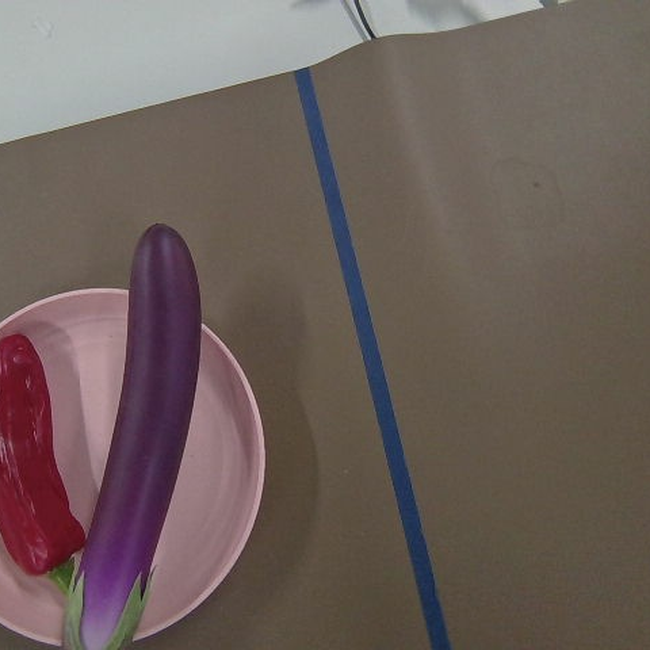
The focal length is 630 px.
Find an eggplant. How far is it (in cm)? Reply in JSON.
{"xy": [107, 599], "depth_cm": 30.7}
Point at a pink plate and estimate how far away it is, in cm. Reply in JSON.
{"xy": [77, 328], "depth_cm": 39.1}
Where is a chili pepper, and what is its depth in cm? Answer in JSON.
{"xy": [23, 486], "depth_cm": 34.4}
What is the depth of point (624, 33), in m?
0.394
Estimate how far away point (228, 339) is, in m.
0.389
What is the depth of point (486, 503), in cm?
35.0
